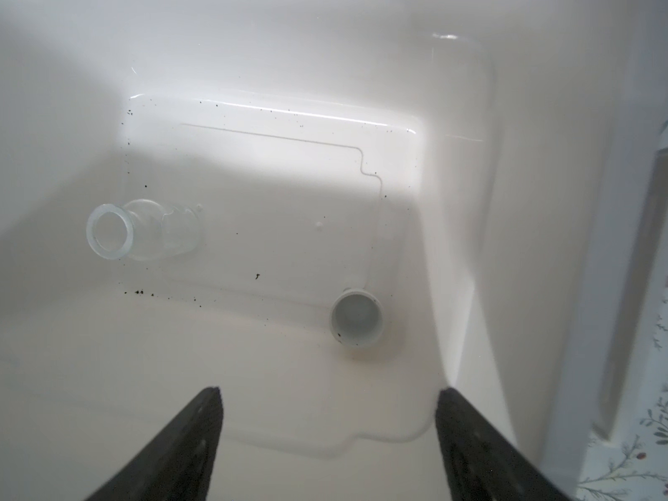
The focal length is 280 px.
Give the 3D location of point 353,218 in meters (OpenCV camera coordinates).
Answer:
(0.017, -0.026, 0.251)

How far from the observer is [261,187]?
25.3 cm

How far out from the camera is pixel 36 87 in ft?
0.651

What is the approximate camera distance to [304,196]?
0.251 m

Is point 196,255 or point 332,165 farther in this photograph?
point 196,255

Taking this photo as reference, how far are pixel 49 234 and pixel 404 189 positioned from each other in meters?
0.295

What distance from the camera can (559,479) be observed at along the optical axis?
0.274 feet

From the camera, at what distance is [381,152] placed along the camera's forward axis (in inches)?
9.48

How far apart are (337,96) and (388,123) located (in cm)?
4.8

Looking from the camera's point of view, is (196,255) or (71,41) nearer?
(71,41)

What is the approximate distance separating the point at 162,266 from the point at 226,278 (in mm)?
65

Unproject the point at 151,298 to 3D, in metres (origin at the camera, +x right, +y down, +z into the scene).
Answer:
(-0.180, 0.044, 0.275)

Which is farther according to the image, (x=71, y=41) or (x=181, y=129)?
(x=181, y=129)

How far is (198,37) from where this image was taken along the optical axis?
17.0cm

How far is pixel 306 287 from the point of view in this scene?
26.3cm

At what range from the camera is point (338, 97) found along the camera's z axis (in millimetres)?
219

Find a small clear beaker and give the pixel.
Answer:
(143, 230)

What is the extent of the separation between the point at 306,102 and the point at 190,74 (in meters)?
0.092
